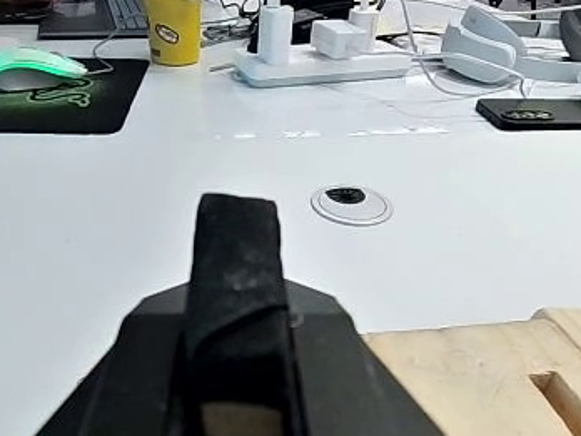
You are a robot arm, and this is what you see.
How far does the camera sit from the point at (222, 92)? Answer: Around 61.4 centimeters.
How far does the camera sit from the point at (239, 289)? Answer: Around 7.1 centimeters.
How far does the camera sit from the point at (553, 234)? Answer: Around 36.5 centimeters.
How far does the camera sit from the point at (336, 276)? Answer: Around 30.4 centimeters.
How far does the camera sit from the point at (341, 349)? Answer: Around 6.8 centimeters.
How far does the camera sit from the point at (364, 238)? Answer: Around 34.4 centimeters.
